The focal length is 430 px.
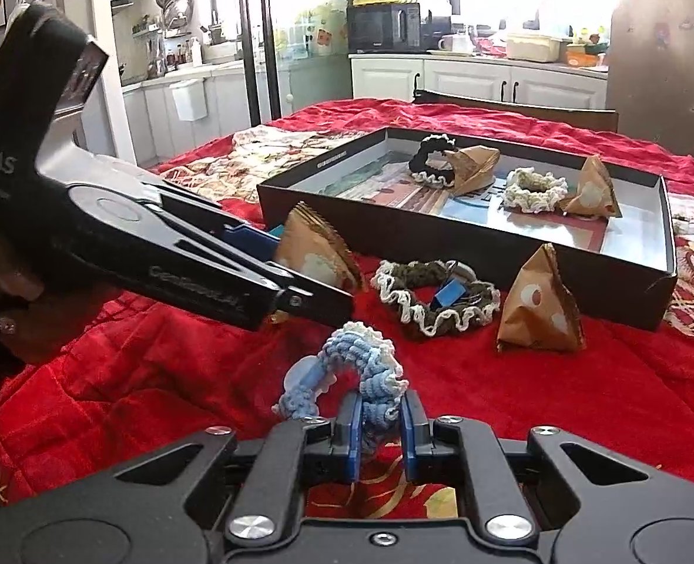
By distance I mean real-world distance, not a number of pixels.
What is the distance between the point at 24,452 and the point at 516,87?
2005mm

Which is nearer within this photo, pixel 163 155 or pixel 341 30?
pixel 341 30

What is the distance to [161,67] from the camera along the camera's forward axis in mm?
3342

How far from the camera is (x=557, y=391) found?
193 millimetres

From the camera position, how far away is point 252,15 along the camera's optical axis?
1754mm

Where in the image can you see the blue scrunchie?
(352,364)

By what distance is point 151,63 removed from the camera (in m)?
3.438

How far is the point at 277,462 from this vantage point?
0.075 meters

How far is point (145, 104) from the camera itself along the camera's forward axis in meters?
3.347

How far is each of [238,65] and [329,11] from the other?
0.673m

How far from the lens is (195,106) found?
9.143 ft

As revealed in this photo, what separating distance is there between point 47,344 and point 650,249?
389 millimetres

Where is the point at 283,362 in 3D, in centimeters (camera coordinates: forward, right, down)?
(22.6, -3.4, 4.2)

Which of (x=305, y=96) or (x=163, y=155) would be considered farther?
(x=163, y=155)

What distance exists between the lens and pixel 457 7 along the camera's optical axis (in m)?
2.067

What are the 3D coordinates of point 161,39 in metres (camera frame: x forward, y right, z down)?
(3.292, -1.728, -2.196)

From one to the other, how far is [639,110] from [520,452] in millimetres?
1510

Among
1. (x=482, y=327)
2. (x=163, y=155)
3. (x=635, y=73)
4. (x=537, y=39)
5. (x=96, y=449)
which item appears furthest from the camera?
(x=163, y=155)
